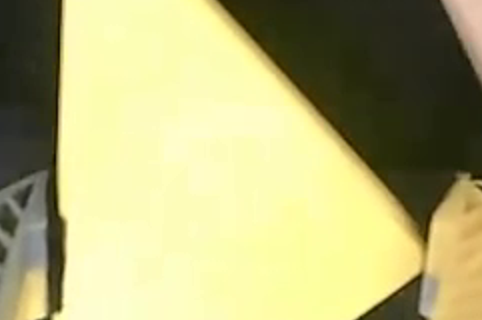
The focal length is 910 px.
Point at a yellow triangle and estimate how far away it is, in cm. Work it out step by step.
Position in the image: (235, 235)
Edges: (58, 192), (396, 204)
Size in the image = sqrt((396 - 58)**2 + (204 - 192)**2) = 338 px
Actual size ~ 4.2 cm
Depth = focal length * actual size / size in the image = 910 * 4.2 / 338 = 11.3 cm
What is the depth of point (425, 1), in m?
0.11
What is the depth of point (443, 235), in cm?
11.0
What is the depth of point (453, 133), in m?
0.12
